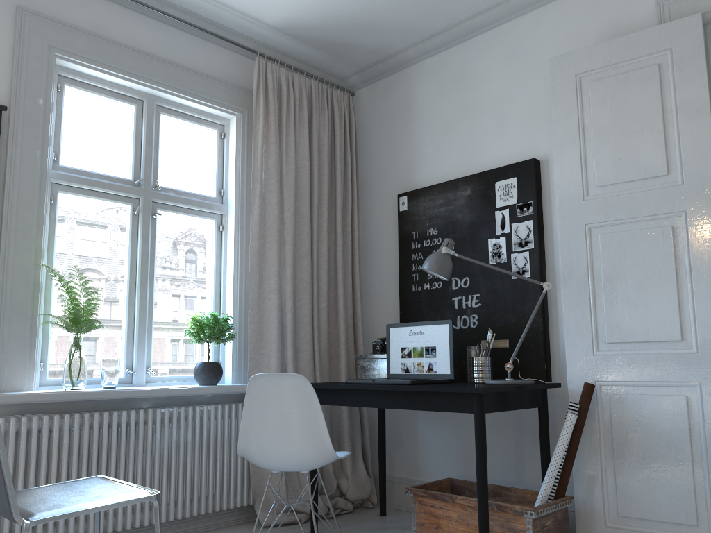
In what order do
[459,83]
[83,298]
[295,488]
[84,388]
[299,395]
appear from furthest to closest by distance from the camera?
[459,83] > [295,488] > [83,298] > [84,388] > [299,395]

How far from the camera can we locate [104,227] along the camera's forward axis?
126 inches

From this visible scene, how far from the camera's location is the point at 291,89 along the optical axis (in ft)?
12.3

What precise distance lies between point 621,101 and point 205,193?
90.0 inches

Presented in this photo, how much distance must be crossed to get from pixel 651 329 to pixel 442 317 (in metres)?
1.17

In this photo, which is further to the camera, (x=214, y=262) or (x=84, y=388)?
(x=214, y=262)

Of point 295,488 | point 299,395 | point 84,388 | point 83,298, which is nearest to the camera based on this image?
point 299,395

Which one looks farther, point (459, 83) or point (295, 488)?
point (459, 83)

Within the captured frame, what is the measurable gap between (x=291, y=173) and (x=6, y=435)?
6.47 feet

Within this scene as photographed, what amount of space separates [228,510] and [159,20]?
273cm

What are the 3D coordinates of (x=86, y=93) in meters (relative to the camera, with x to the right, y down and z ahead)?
(-1.40, -0.96, 3.20)

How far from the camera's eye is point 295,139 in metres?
3.74

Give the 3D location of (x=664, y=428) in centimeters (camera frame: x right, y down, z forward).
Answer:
(129, 63, 257)

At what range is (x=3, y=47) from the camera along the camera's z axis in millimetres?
2826

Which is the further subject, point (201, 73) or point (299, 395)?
point (201, 73)

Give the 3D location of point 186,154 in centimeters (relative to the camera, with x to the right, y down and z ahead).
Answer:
(-98, -72, 358)

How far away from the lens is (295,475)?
342 cm

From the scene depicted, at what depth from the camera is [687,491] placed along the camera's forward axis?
2500mm

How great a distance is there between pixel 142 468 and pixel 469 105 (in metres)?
2.64

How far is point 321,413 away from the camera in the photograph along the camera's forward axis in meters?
2.57

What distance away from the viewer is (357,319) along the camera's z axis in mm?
3870

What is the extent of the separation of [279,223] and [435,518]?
5.82 ft

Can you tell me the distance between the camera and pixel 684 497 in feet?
8.21
